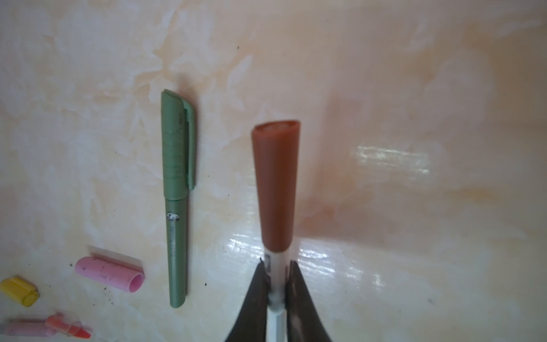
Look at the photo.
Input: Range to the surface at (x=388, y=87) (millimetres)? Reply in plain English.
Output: The surface at (x=388, y=87) sits 86 millimetres from the camera.
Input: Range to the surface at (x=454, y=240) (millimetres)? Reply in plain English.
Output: The surface at (x=454, y=240) sits 91 millimetres from the camera.
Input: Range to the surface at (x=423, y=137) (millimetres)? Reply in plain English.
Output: The surface at (x=423, y=137) sits 86 millimetres from the camera.
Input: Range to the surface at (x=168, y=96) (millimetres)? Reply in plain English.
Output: The surface at (x=168, y=96) sits 101 millimetres from the camera.
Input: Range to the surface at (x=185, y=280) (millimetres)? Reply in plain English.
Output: The surface at (x=185, y=280) sits 140 millimetres from the camera.
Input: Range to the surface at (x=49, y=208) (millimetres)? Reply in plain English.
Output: The surface at (x=49, y=208) sits 166 millimetres from the camera.
